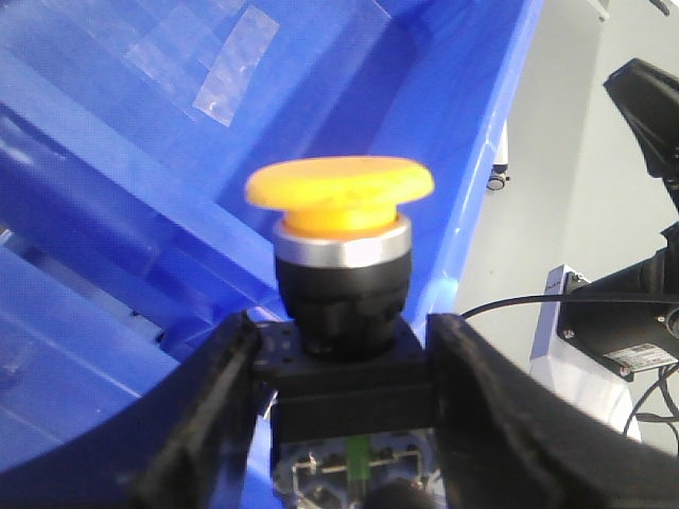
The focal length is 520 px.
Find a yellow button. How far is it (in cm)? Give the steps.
Location: (331, 196)
Edge pixels: (247, 199), (429, 193)
Apparent span = sqrt((429 - 247)^2 + (199 - 193)^2) = 182 px
Real span: about 3.3 cm
Distance = focal length * real span / apparent span = 520 * 3.3 / 182 = 9.4 cm
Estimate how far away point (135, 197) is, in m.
0.170
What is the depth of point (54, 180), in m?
0.176
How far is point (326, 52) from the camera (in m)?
0.487
